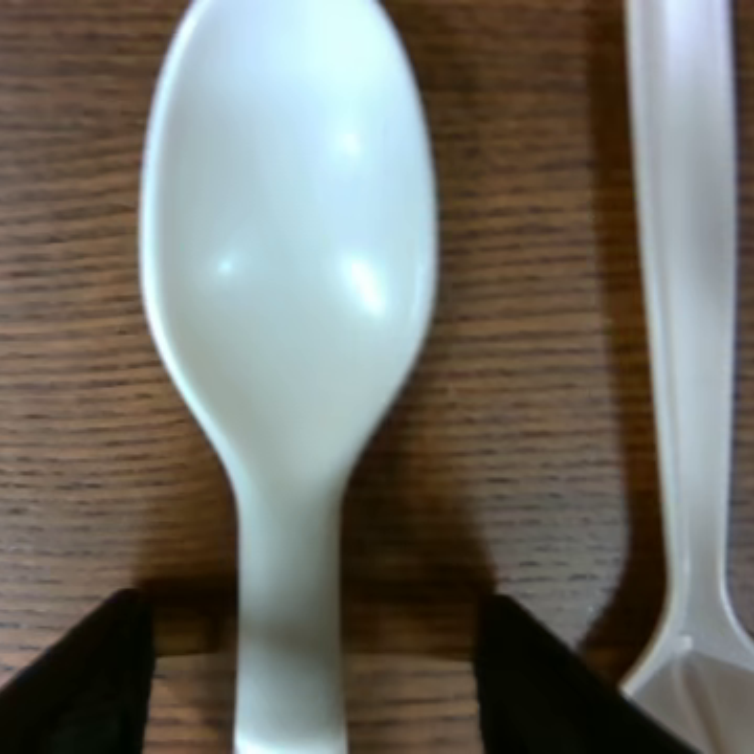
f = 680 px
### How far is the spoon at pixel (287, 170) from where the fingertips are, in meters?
0.061

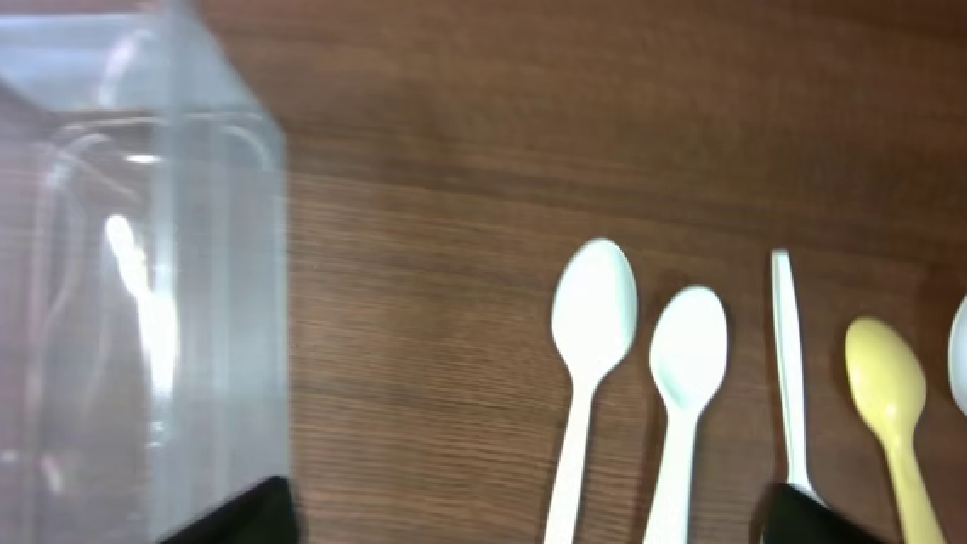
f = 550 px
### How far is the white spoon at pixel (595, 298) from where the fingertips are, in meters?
0.161

